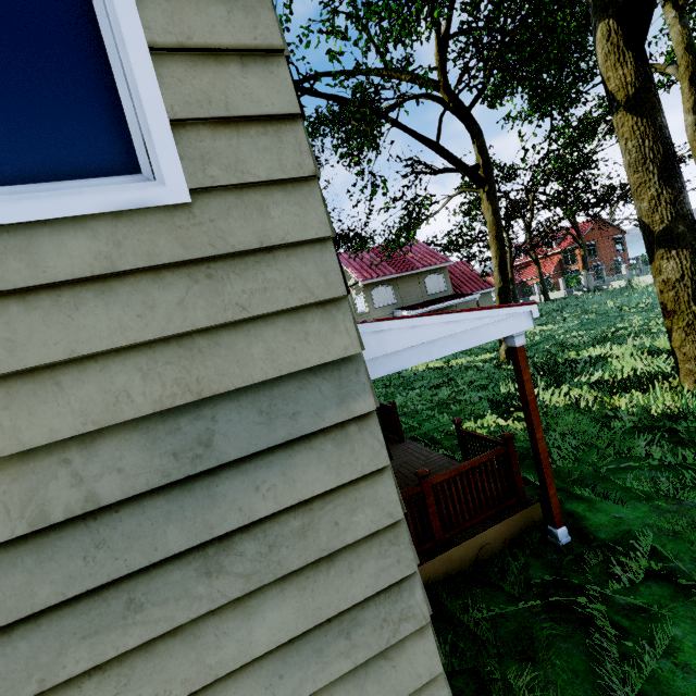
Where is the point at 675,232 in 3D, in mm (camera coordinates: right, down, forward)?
(6474, -2287, 6871)

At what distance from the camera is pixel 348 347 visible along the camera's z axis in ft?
4.79

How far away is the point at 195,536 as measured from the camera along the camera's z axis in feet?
4.12

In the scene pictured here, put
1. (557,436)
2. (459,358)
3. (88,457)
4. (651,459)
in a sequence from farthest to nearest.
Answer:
(459,358) → (557,436) → (651,459) → (88,457)

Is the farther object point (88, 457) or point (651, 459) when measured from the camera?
point (651, 459)

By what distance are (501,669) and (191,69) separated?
16.3ft

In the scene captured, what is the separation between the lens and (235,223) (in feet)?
4.34

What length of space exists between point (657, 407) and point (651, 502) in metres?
3.61

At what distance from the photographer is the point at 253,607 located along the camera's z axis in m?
1.33

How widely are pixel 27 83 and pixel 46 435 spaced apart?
46.2 inches

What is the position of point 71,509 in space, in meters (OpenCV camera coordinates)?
(-0.90, 0.53, 1.14)

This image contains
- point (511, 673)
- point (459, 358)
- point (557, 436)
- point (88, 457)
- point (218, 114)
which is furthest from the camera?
point (459, 358)

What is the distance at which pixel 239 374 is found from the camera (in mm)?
1316

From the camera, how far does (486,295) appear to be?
3250cm

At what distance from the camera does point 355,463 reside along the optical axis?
57.6 inches

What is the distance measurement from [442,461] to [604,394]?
212 inches

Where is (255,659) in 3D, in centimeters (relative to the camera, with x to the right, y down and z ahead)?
(-36, 119, 133)

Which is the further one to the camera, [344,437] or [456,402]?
[456,402]

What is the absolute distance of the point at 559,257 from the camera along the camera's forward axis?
5234cm

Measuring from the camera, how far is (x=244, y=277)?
133 cm

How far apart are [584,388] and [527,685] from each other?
7375 millimetres

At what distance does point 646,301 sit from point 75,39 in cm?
2810

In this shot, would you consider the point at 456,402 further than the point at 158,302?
Yes
